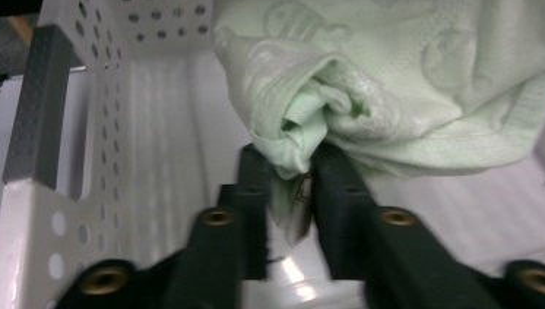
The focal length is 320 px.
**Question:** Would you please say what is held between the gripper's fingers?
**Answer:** Pale green fabric

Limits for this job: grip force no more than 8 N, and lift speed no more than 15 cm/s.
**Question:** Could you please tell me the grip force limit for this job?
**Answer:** 8 N

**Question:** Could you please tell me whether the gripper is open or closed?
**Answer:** Closed on something

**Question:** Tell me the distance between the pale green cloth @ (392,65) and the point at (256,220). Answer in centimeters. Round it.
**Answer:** 6

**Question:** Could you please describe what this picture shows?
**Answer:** A dark two-fingered gripper is pinching a bunched, pale green piece of fabric over a white plastic basket with perforated sides.

